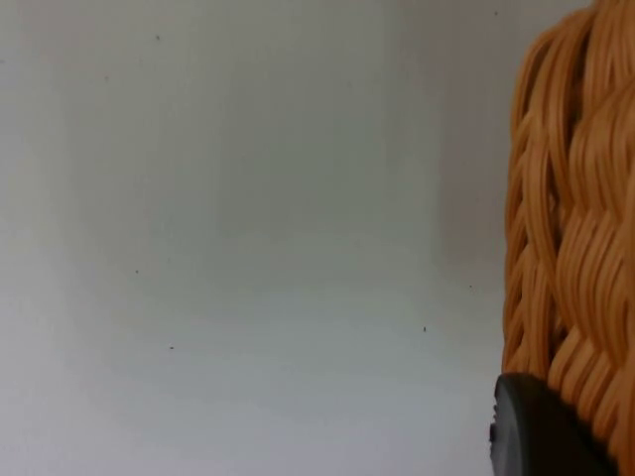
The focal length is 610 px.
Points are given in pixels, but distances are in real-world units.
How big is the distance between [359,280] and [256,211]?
0.05 metres

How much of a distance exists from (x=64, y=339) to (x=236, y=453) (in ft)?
0.27

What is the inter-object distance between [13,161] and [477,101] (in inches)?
6.96

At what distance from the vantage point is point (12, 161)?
0.19 metres

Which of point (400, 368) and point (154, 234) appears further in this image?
point (400, 368)

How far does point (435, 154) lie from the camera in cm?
25.2

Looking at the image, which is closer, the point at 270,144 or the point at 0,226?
the point at 0,226

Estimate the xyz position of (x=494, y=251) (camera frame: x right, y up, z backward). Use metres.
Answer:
(0.078, -0.001, -0.276)

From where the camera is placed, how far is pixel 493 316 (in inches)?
11.15

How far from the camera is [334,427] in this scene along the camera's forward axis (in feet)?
0.85

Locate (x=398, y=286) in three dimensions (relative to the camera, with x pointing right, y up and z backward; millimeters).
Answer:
(33, -16, -258)

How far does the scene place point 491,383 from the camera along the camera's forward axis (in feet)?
0.95

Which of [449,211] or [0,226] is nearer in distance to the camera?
[0,226]

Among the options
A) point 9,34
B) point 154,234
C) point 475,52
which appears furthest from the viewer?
point 475,52

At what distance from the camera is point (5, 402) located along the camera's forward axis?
0.20 metres

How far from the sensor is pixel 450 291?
0.887 ft

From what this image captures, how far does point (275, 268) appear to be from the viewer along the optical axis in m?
0.23

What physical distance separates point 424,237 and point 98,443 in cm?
14.9

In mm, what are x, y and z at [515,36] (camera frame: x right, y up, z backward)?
(81, 88, -255)

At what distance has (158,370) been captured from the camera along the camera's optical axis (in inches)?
8.80

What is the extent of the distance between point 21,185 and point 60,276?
32 mm

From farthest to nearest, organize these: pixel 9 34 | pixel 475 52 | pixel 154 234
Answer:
pixel 475 52, pixel 154 234, pixel 9 34
